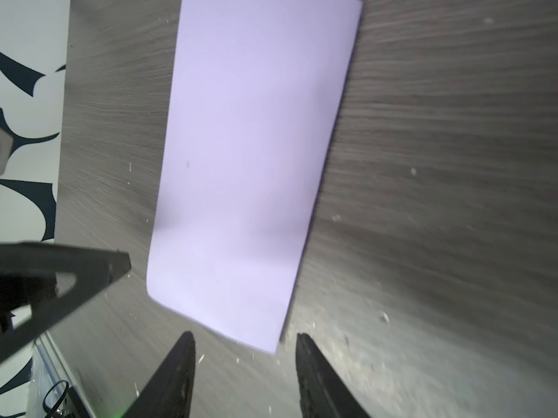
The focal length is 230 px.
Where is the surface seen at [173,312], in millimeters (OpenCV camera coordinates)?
(-101, 92, 210)

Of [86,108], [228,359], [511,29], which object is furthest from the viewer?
[86,108]

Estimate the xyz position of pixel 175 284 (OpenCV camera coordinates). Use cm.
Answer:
(-9.5, 6.5, 20.3)

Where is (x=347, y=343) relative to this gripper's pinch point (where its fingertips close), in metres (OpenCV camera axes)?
(0.053, 0.021, 0.047)

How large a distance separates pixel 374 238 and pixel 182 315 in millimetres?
173

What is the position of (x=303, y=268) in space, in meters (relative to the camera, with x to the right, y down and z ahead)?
(0.014, 0.036, 0.151)

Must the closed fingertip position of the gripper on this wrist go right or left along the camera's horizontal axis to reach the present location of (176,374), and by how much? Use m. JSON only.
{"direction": "left", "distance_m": 0.017}

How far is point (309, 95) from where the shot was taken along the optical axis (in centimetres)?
14.8

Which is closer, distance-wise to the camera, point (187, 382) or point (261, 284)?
point (187, 382)

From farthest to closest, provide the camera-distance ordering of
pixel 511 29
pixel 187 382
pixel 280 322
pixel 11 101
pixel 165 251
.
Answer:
pixel 11 101
pixel 165 251
pixel 280 322
pixel 511 29
pixel 187 382

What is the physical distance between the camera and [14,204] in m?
0.371

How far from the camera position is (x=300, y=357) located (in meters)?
0.083

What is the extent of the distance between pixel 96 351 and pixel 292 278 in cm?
33.3

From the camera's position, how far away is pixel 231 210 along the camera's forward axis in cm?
17.1

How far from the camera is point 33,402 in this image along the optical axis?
1.387 feet

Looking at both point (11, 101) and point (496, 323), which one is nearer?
point (496, 323)

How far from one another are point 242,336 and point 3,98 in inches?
21.13

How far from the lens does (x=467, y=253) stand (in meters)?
0.116

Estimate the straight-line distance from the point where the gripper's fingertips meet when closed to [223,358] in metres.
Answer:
0.112

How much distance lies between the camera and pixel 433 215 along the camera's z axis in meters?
0.122

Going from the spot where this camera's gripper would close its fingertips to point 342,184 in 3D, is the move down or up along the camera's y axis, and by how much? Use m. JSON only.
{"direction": "up", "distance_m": 0.064}

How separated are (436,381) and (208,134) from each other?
194 mm

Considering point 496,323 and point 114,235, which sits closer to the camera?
point 496,323

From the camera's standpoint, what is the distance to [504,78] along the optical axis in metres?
0.112

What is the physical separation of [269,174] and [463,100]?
0.100 metres

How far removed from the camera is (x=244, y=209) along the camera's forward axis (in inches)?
6.57

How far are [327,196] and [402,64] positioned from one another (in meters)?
0.071
